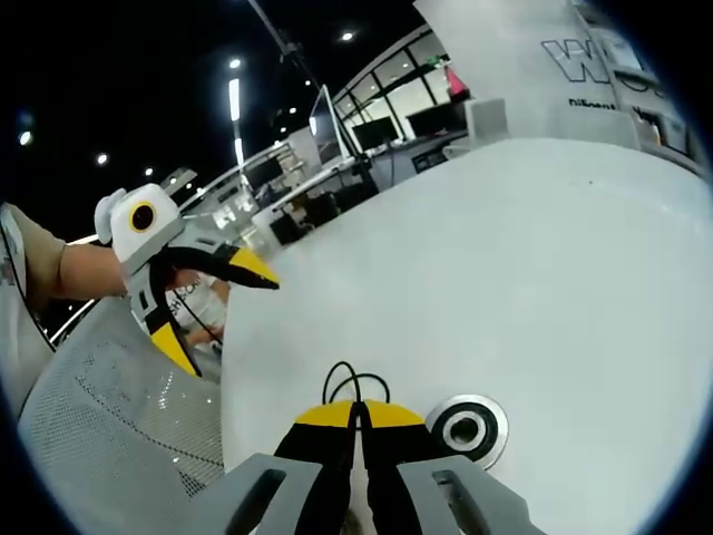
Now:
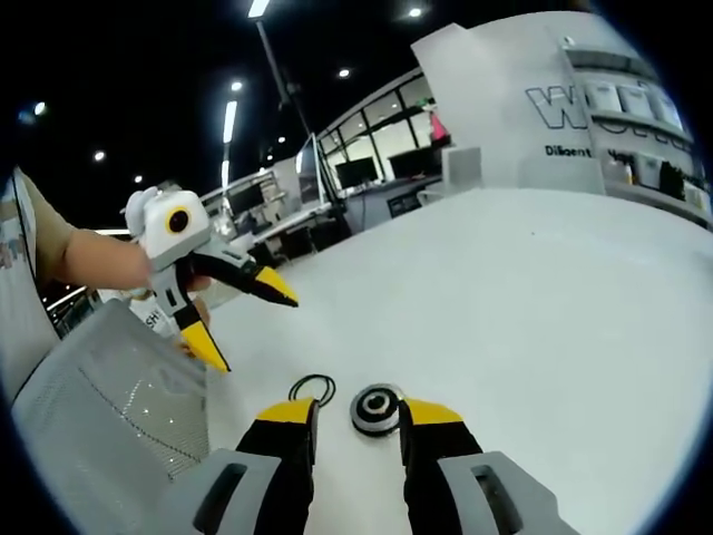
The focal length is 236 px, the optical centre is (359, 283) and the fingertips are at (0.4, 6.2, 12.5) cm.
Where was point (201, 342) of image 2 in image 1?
[168, 346]
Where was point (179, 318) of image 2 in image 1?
[150, 321]
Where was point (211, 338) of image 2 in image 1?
[180, 340]
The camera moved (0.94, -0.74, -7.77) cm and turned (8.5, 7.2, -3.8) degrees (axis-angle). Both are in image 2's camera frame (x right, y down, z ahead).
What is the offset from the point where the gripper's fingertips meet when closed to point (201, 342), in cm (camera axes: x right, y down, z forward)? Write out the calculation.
Same point in image 1: (168, 346)
Lens distortion: too large to triangulate
Depth by eye ~ 14.7 cm
Right of the camera ~ -12.1 cm
Down from the camera ~ 4.5 cm
From the fingertips = (right, down, depth) - fingertips = (-12.1, 4.5, 14.7) - (0.4, 6.2, 12.5) = (-12.5, -1.7, 2.2) cm
Between the fingers? no
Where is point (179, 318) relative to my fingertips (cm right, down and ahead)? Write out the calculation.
Same point in image 1: (150, 321)
Lens distortion: too large to triangulate
Depth by eye ~ 15.4 cm
Right of the camera ~ -14.9 cm
Down from the camera ~ 2.9 cm
From the fingertips = (right, down, depth) - fingertips = (-14.9, 2.9, 15.4) - (0.4, 6.2, 12.5) = (-15.3, -3.3, 2.9) cm
Between the fingers? no
